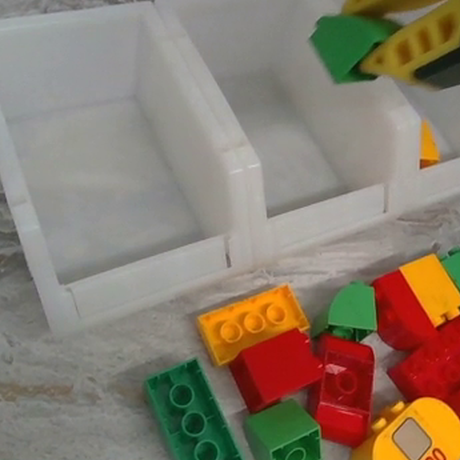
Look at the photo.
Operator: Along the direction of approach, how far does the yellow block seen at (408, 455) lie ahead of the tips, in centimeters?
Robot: 13.4cm.
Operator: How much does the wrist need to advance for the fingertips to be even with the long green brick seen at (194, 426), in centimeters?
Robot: The long green brick seen at (194, 426) is 14.0cm ahead.
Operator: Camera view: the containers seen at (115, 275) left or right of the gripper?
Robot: Left, no doubt.
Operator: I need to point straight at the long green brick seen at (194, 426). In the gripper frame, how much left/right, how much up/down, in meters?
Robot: To line the gripper up with the long green brick seen at (194, 426) in its own frame, it should move 0.028m to the left and 0.142m down.
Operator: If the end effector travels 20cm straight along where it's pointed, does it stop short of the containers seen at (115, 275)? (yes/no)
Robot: No
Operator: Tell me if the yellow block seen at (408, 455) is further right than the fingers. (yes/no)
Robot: Yes
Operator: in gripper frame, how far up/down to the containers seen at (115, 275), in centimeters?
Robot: The up/down move of the end effector in its own frame that lines it up with the containers seen at (115, 275) is 6.7cm down.
